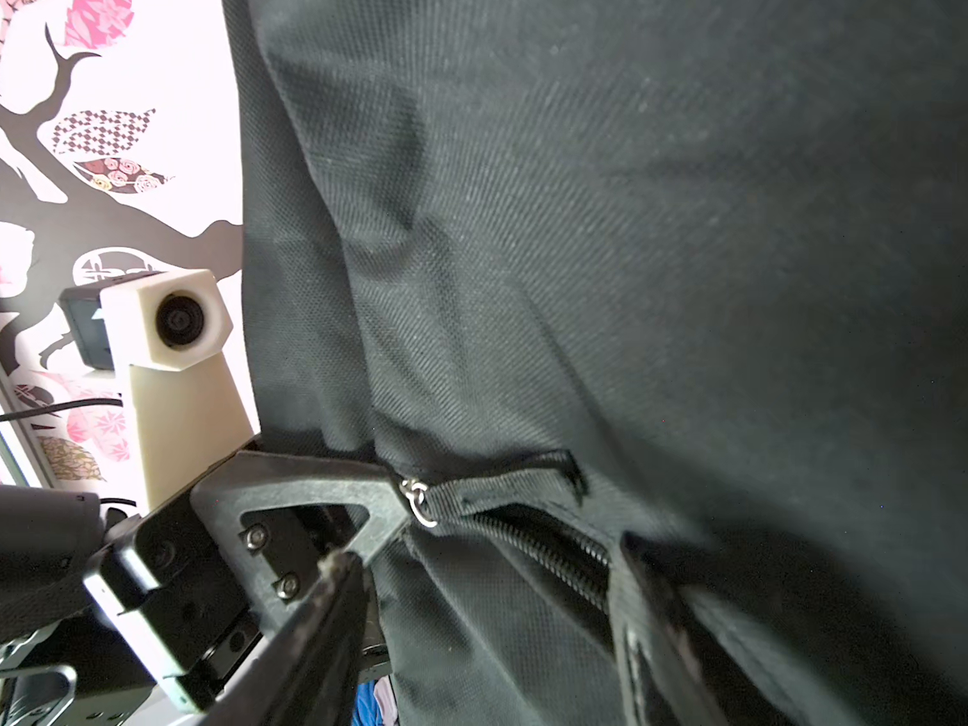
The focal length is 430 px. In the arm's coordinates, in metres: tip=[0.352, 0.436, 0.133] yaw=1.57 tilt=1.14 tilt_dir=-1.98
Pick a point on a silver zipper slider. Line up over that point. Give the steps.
Silver zipper slider: pixel (413, 487)
Spot straight below the gripper: (573, 558)
Offset right in the picture ≈ -0.043 m
Offset up in the picture ≈ 0.003 m
Picture right, in the arm's axes = (cos(yaw), sin(yaw)) = (cos(1.57), sin(1.57)) = (0.001, 1.000)
Picture up, in the arm's axes = (-sin(yaw), cos(yaw)) = (-1.000, 0.001)
Move = offset right × picture right + offset up × picture up = -0.043 × (0.001, 1.000) + 0.003 × (-1.000, 0.001) = (-0.003, -0.043) m
New position = tip + move = (0.352, 0.436) + (-0.003, -0.043) = (0.349, 0.393) m
Length of the move = √((-0.003)² + (-0.043)²) = 0.043 m
Lined up already (within 0.02 m)? 0.043 ≥ 0.02, so no
